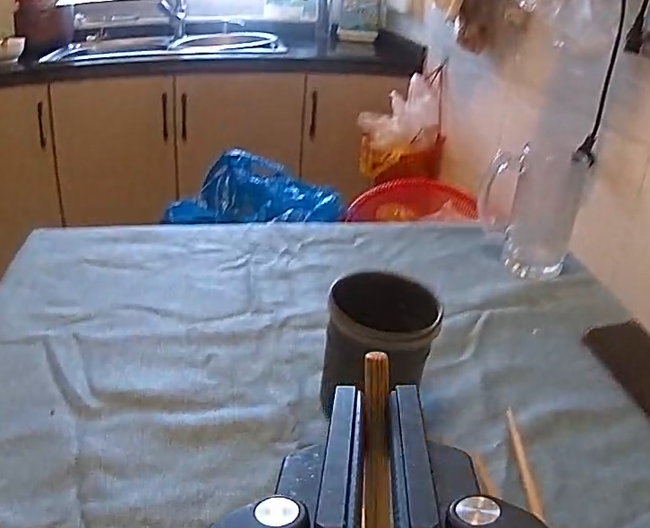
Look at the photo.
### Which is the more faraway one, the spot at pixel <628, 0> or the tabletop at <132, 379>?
Of the spot at pixel <628, 0> and the tabletop at <132, 379>, the one with the larger depth is the spot at pixel <628, 0>.

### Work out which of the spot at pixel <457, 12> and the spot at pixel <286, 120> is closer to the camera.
In the comparison between the spot at pixel <457, 12> and the spot at pixel <286, 120>, the closer to the camera is the spot at pixel <457, 12>.

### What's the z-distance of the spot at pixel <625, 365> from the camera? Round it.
The spot at pixel <625, 365> sits 0.49 metres from the camera.

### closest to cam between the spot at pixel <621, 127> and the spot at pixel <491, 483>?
Between the spot at pixel <621, 127> and the spot at pixel <491, 483>, the one closer to the camera is the spot at pixel <491, 483>.

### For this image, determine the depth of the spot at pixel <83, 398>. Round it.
The estimated depth of the spot at pixel <83, 398> from the camera is 0.42 metres.

